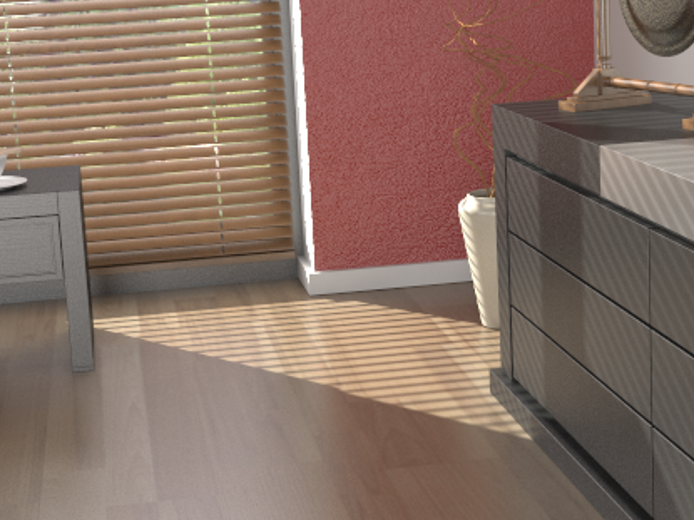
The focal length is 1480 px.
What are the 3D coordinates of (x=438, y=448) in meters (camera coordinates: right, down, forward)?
(0.17, 0.35, 2.80)

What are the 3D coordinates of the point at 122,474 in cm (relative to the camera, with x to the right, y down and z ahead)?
(-41, 39, 275)

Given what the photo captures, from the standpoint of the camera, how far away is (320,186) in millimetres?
3976

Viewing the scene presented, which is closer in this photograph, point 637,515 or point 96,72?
point 637,515

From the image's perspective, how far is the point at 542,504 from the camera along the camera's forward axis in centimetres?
252

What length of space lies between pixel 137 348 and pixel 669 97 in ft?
4.67

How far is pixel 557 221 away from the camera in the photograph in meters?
2.61

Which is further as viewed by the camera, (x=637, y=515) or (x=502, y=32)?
(x=502, y=32)

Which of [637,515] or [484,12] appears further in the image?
[484,12]

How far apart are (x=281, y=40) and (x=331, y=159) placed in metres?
0.38

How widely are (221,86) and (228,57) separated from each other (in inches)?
3.2

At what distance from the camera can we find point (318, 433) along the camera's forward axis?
2.92m

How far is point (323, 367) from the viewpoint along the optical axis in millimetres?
3358

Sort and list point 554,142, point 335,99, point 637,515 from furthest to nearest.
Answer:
point 335,99, point 554,142, point 637,515

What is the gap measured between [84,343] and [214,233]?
0.83 meters

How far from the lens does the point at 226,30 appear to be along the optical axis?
13.3ft

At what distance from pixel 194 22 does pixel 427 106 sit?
2.21 ft

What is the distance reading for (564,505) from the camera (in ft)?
8.22

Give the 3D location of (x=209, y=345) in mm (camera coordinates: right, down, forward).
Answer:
(-331, 205, 3583)

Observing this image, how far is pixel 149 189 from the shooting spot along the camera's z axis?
13.4ft

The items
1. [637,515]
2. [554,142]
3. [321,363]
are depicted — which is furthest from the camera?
[321,363]

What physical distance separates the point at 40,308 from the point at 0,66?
67cm

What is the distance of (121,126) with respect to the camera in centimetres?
409
